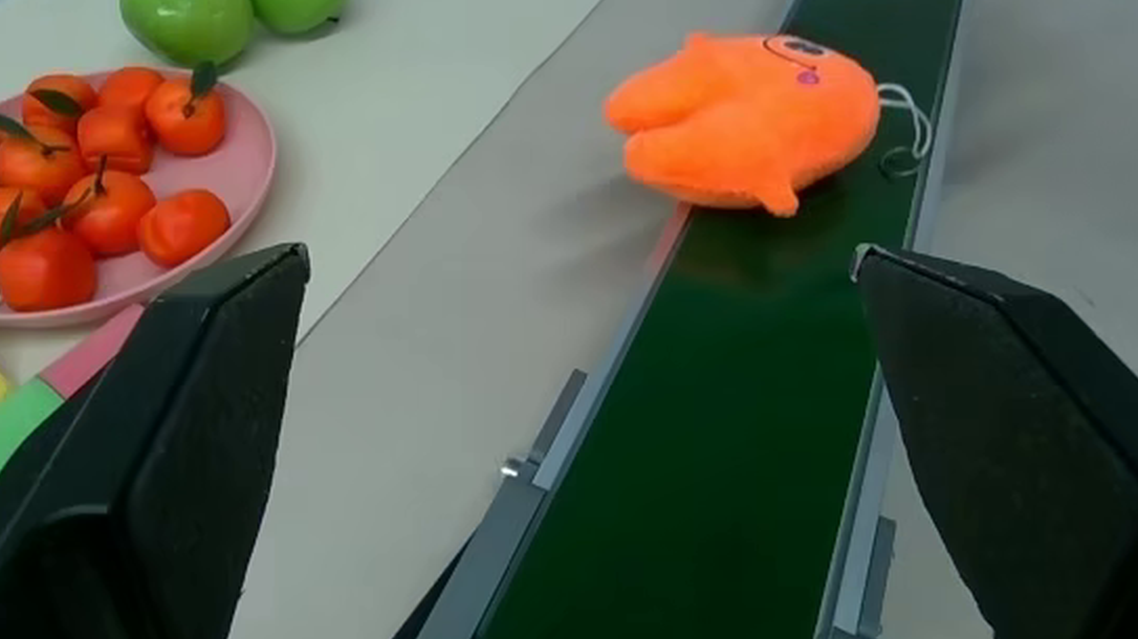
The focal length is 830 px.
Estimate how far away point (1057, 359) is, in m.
0.069
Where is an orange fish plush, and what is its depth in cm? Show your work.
Pixel: (740, 122)
Edges: (609, 101), (872, 138)
Size in pixels = √((872 - 609)² + (138 - 101)²) = 266 px
Actual size ≈ 10.2 cm
Depth = focal length × actual size / size in pixels = 830 × 10.2 / 266 = 31.8 cm
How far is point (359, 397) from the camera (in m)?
0.340
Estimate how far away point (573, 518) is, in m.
0.231
